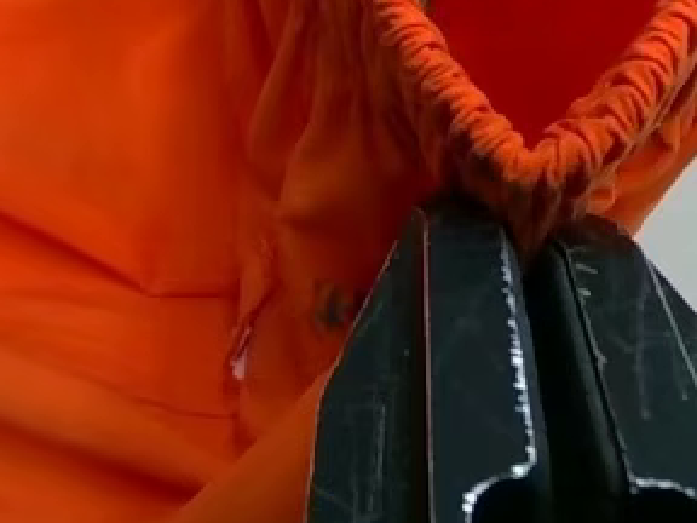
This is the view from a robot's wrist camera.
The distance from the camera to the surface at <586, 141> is 3 inches.
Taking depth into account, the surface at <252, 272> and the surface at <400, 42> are 4 inches apart.
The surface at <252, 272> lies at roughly 7 inches from the camera.
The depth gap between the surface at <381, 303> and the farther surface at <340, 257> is 2 inches.
